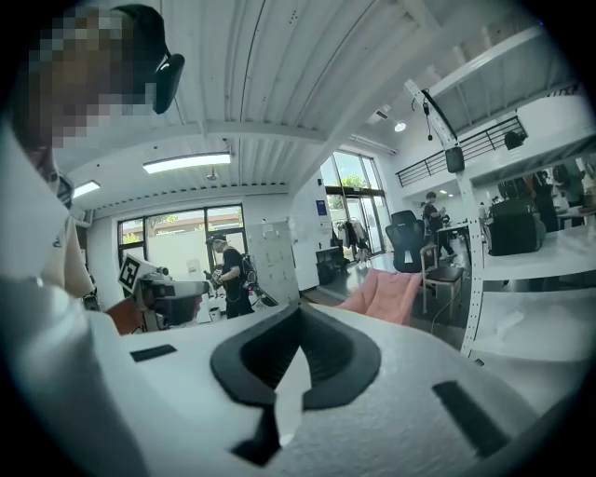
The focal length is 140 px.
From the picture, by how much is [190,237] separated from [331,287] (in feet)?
11.435

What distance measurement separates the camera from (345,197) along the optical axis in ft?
15.806

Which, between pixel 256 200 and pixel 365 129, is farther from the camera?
pixel 365 129

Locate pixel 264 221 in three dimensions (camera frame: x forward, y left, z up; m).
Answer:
(2.957, 0.742, 0.262)

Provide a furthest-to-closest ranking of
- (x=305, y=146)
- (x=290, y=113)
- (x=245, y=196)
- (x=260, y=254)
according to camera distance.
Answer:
1. (x=245, y=196)
2. (x=260, y=254)
3. (x=305, y=146)
4. (x=290, y=113)

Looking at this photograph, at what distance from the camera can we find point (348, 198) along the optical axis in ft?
16.297

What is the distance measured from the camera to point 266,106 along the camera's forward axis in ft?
4.219

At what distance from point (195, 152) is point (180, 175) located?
794mm

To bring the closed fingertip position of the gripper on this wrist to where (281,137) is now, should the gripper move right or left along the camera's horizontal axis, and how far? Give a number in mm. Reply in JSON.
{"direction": "left", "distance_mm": 230}

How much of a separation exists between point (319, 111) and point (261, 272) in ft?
9.566

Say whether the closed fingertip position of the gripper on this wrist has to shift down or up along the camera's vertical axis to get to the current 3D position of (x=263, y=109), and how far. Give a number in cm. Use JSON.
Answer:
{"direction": "up", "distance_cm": 152.5}

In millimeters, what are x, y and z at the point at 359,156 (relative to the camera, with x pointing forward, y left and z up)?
(5654, -2771, 3545)

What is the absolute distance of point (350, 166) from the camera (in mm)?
5298

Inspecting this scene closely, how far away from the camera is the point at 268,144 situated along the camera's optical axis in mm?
1990

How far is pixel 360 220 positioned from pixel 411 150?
426.0 centimetres

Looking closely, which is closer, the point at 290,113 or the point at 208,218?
the point at 290,113

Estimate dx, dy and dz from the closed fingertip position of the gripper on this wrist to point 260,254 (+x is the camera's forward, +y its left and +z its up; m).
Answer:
(2.713, 0.802, -0.390)

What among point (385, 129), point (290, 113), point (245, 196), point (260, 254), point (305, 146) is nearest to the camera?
point (290, 113)

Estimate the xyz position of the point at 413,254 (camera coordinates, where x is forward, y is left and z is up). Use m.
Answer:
(1.473, -1.447, -0.271)

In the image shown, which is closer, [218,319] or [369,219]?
[218,319]

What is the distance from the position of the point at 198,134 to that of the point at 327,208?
3515 millimetres

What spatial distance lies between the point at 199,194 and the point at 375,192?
6357 mm

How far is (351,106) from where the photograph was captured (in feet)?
4.184

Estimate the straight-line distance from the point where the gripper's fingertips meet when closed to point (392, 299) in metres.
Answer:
1.442

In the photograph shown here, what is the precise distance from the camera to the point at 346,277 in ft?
11.447

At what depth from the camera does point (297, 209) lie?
145.00 inches

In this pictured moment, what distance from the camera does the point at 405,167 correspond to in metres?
5.326
